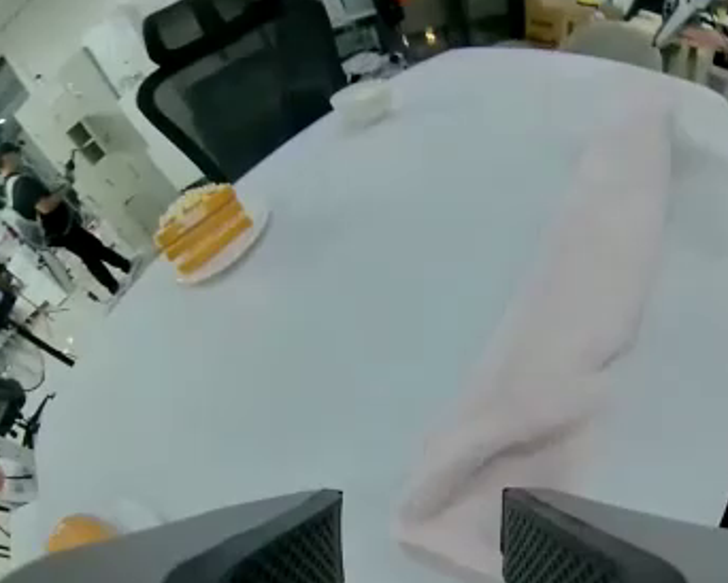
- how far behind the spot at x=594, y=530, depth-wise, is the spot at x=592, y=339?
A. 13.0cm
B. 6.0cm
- A.
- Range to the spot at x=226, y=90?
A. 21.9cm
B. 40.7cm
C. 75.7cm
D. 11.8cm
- C.
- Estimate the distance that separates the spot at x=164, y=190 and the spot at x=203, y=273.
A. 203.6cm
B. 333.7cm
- B.
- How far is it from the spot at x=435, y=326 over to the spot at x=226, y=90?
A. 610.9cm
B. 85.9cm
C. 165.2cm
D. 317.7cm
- B.
